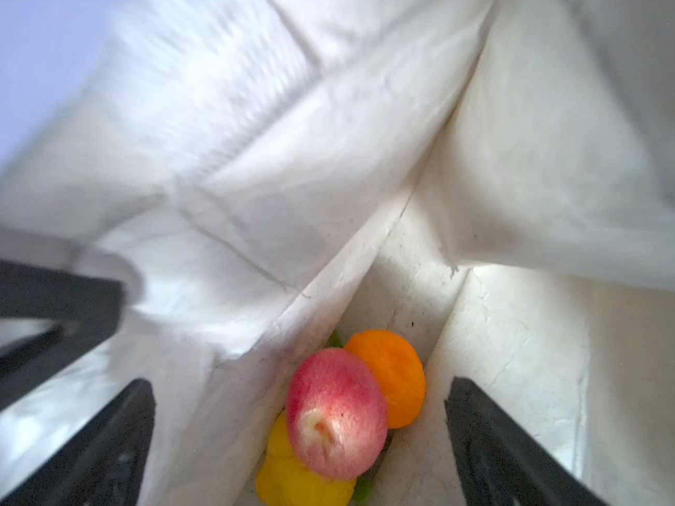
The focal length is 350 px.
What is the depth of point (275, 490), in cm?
23.0
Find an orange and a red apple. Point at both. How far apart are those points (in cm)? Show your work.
Orange: at (385, 351), depth: about 24.3 cm
Red apple: at (337, 402), depth: about 18.9 cm
Difference in the image plane: about 4.0 cm
Depth difference = 24.3 - 18.9 = 5.4 cm
Distance = sqrt(difference in the image plane^2 + depth difference^2) = sqrt(4.0^2 + 5.4^2) = 6.7 cm
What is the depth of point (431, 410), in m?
0.24
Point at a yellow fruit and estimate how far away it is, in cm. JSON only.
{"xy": [312, 497], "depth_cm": 21.7}
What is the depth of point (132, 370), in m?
0.13
